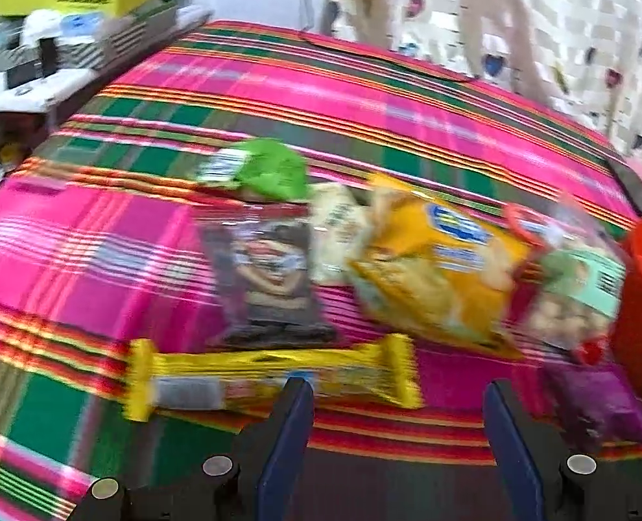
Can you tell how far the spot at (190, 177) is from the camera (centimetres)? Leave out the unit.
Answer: 27.3
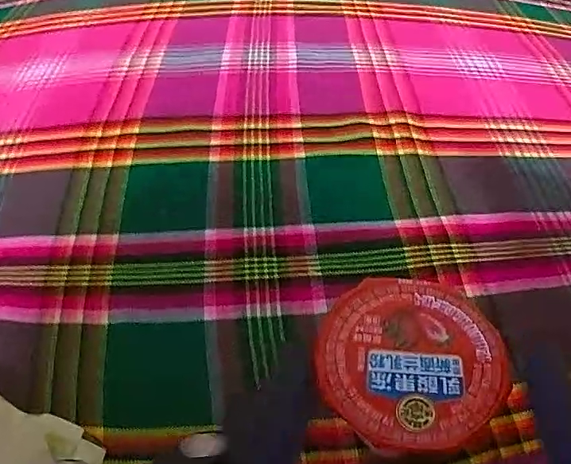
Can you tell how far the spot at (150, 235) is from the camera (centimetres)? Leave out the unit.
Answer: 18.6
